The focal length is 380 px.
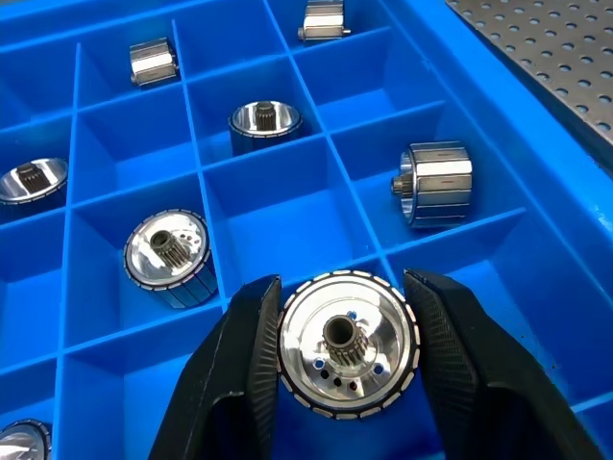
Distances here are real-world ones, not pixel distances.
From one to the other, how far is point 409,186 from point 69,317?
0.128 metres

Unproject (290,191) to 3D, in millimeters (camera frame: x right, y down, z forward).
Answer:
(-7, -17, 172)

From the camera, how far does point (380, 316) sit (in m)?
0.097

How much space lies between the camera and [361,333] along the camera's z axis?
0.094 m

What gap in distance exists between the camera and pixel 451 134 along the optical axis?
0.504ft

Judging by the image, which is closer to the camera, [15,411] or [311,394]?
[311,394]

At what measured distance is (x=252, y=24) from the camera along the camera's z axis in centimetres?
20.5

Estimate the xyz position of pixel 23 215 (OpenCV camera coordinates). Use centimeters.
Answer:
(-12.2, -0.6, 16.2)

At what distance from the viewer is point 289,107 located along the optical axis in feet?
0.570

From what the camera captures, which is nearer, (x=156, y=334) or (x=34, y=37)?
(x=156, y=334)

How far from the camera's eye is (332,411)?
0.089 metres

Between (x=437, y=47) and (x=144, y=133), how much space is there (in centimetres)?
13.9

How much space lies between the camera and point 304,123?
17.3cm

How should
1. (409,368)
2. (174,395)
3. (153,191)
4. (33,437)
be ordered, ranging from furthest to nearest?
1. (153,191)
2. (33,437)
3. (409,368)
4. (174,395)

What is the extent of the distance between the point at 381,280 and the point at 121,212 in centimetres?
11.0

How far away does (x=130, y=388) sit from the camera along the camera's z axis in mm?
136

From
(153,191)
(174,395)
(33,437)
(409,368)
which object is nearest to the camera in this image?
(174,395)

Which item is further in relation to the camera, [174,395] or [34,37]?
[34,37]

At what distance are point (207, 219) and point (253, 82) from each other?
81mm

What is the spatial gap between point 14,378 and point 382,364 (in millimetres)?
113

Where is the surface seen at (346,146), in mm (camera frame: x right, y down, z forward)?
(17, -35, 159)

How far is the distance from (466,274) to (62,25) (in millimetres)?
219

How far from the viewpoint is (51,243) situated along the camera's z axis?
0.507ft
